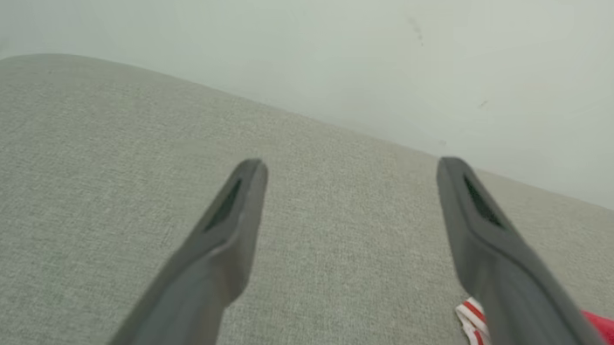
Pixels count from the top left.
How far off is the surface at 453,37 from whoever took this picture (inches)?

That's 22.4 in.

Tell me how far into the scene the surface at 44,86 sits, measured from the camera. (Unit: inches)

Looks like 13.8 in.

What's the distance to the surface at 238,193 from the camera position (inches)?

It's 3.7 in away.

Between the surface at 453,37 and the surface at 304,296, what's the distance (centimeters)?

They're about 46.5 cm apart.

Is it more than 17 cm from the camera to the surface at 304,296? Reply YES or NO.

YES

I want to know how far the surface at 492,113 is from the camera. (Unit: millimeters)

Depth: 623 mm.

